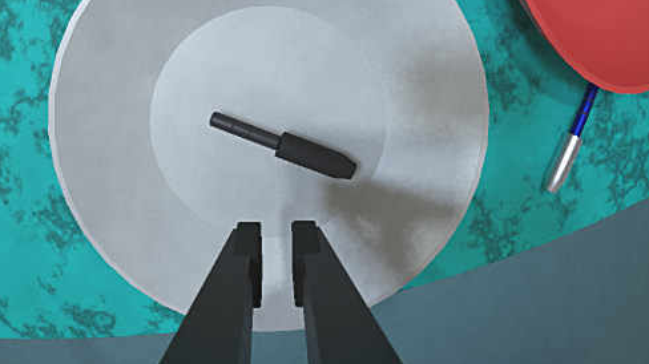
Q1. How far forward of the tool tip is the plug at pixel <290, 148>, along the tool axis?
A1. 2.2 in.

